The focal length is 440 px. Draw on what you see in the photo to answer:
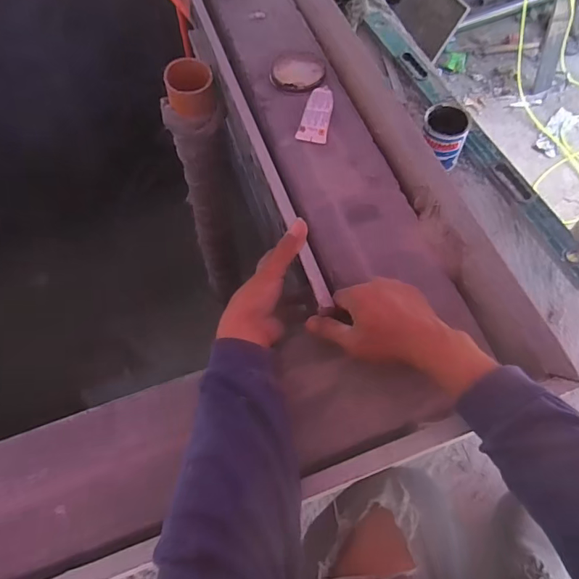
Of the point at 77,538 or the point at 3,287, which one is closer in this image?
the point at 77,538

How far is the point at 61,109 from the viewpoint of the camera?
1.546 m

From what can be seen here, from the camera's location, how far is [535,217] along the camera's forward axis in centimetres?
92.0

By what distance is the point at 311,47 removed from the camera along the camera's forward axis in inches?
29.73

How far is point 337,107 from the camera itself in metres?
0.670

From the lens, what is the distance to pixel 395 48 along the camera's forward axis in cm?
121.9

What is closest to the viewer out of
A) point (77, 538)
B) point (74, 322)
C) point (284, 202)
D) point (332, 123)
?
point (77, 538)

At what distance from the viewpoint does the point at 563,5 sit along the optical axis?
1967 mm

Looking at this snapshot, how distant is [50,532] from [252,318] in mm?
305

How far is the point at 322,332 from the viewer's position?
1.616 feet

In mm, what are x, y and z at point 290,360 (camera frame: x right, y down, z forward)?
(1, 79, 494)

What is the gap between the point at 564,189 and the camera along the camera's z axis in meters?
1.927

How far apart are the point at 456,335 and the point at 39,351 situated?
6.474ft

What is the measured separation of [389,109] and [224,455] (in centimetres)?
50.5

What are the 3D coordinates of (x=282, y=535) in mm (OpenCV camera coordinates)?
(-5, 187, 334)

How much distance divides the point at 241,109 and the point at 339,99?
159 mm

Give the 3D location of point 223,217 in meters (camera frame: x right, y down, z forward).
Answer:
(-0.188, -0.207, 1.263)

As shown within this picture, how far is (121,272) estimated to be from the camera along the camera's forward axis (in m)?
1.995

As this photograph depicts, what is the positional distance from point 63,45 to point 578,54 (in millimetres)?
2428

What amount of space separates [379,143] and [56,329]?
1.795 meters

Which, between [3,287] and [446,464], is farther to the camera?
[3,287]

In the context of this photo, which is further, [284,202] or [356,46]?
[356,46]

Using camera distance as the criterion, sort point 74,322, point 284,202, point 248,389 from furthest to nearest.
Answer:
point 74,322, point 284,202, point 248,389
